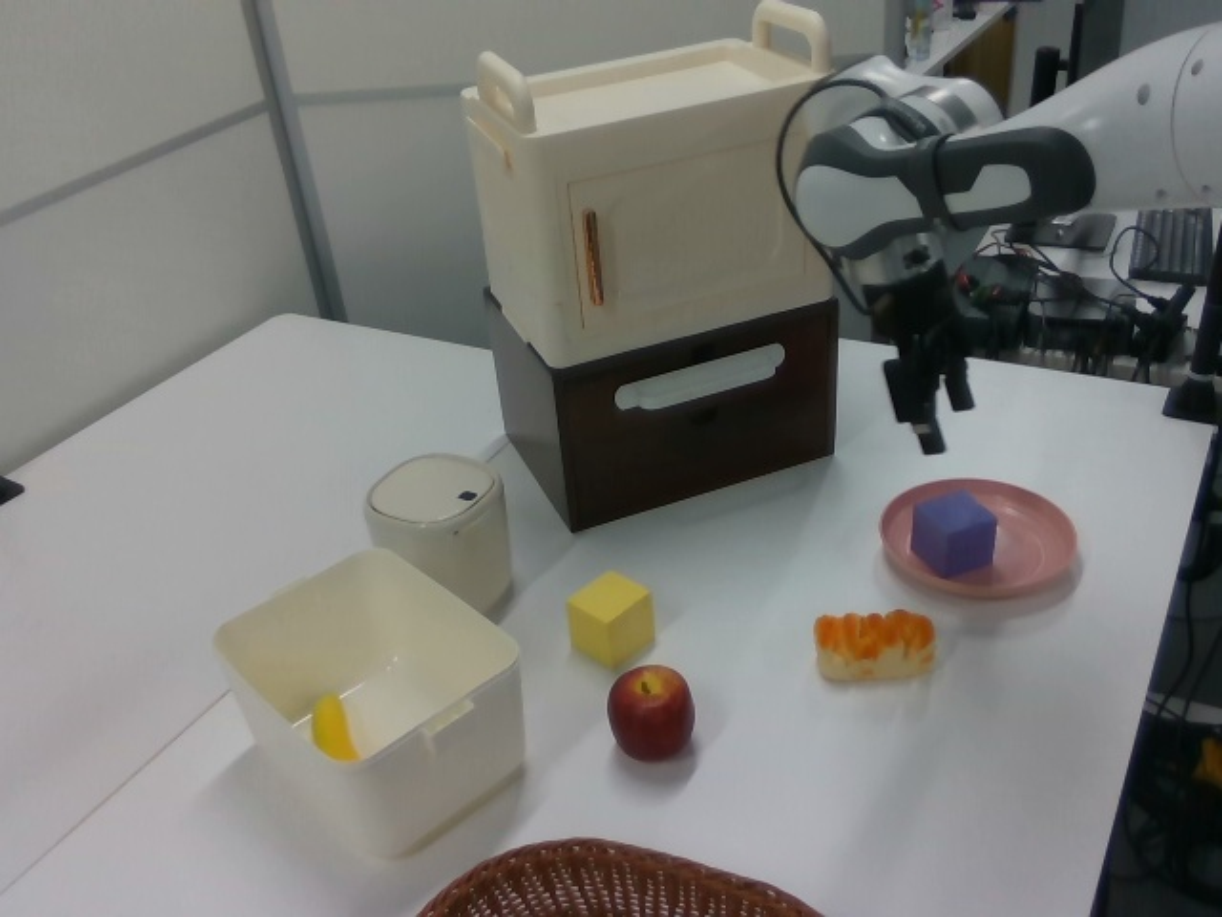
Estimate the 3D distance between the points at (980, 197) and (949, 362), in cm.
33.9
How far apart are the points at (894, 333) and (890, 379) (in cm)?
4.4
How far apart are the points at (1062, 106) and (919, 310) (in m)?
0.303
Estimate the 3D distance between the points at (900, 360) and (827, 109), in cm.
22.4
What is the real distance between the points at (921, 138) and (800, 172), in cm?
9.2
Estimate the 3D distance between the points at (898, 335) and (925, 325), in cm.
2.5
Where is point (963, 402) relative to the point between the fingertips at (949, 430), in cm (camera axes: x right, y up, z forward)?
2.1, 2.8, 2.7
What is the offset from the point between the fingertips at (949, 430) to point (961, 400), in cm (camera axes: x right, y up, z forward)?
1.9, 3.0, 2.7
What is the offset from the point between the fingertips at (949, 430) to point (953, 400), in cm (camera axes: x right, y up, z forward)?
1.3, 3.1, 3.1
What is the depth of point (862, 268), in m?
1.025
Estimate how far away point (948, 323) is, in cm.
111.1
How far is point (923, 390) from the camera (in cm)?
105.0
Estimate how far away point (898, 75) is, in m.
0.948
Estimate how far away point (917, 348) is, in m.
1.040
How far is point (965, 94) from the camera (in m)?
0.906
